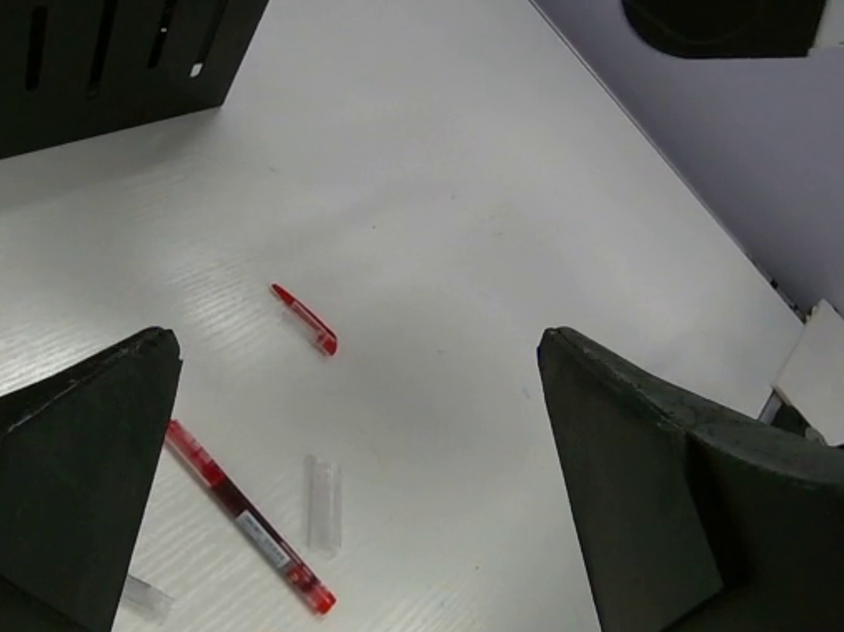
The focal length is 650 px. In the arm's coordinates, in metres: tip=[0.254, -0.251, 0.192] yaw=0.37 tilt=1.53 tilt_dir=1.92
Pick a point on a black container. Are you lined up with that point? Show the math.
Black container: at (87, 5)
Where the gripper would land if it went straight down: (179, 530)
Offset right in the image ≈ -0.095 m
Offset up in the image ≈ 0.178 m
Image right, in the arm's axes = (cos(yaw), sin(yaw)) = (cos(0.37), sin(0.37)) = (0.932, 0.362)
Image up, in the arm's axes = (-sin(yaw), cos(yaw)) = (-0.362, 0.932)
Move = offset right × image right + offset up × image up = -0.095 × (0.932, 0.362) + 0.178 × (-0.362, 0.932) = (-0.153, 0.132) m
New position = tip + move = (0.254, -0.251) + (-0.153, 0.132) = (0.101, -0.119) m
Distance to move = √((-0.153)² + 0.132²) = 0.202 m
Lined up (within 0.02 m)? 0.202 ≥ 0.02, so no
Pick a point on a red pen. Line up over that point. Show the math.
Red pen: at (238, 508)
Where the gripper would land if it went straight down: (179, 530)
Offset right in the image ≈ 0.024 m
Offset up in the image ≈ 0.012 m
Image right, in the arm's axes = (cos(yaw), sin(yaw)) = (cos(0.37), sin(0.37)) = (0.932, 0.362)
Image up, in the arm's axes = (-sin(yaw), cos(yaw)) = (-0.362, 0.932)
Move = offset right × image right + offset up × image up = 0.024 × (0.932, 0.362) + 0.012 × (-0.362, 0.932) = (0.018, 0.020) m
New position = tip + move = (0.254, -0.251) + (0.018, 0.020) = (0.272, -0.231) m
Distance to move = √(0.018² + 0.020²) = 0.027 m
Already lined up (within 0.02 m)? 0.027 ≥ 0.02, so no
